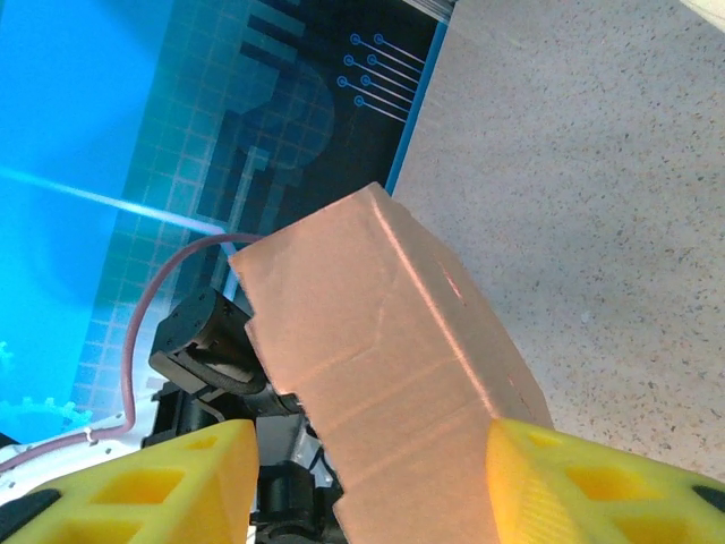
**How far does the hand have to reach forward to get level with the box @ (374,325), in inches? Round it. Answer in JSON.**
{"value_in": 1}

**Point the gripper at the box: going by the camera picture, up or down? Answer in JSON.**
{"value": "up"}

